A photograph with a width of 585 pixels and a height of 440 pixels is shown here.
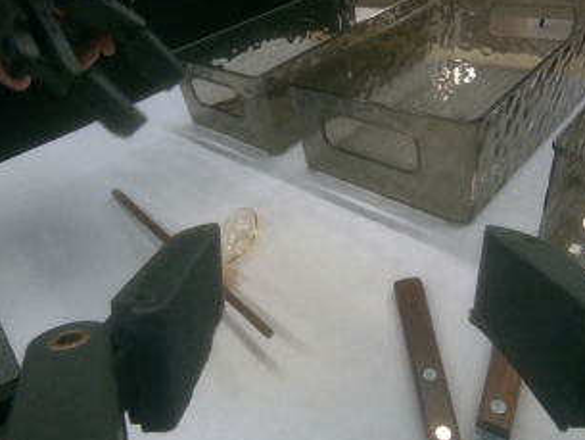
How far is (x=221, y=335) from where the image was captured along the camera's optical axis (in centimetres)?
24.3

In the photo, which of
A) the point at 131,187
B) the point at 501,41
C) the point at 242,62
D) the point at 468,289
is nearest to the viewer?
the point at 468,289

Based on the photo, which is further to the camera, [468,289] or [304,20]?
[304,20]

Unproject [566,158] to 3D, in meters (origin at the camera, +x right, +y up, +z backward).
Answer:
(0.126, 0.028, -0.184)

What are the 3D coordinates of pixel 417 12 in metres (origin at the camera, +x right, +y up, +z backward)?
(0.121, 0.202, -0.400)

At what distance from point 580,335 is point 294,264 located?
8.38 inches

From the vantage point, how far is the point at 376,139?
0.283 m

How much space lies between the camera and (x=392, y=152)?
0.285 meters

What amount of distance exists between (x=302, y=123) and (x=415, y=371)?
20.8 cm

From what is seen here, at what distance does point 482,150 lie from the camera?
23.8cm

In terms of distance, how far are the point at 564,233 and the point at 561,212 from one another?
0.013 metres

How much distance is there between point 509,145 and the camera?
0.876 ft

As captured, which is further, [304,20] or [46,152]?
[304,20]

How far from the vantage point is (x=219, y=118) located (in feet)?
1.397

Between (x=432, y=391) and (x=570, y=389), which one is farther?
(x=432, y=391)

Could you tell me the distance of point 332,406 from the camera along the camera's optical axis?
0.646 feet

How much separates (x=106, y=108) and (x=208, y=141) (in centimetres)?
18.5

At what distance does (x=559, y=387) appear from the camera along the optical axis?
0.240 feet

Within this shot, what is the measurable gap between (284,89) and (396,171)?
0.137 metres

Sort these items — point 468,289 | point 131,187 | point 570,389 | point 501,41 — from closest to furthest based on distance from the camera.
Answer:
point 570,389 < point 468,289 < point 131,187 < point 501,41

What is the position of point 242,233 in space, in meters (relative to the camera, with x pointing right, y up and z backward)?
(-0.036, -0.010, -0.311)

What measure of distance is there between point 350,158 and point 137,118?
0.149 m

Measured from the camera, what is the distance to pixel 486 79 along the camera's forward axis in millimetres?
422
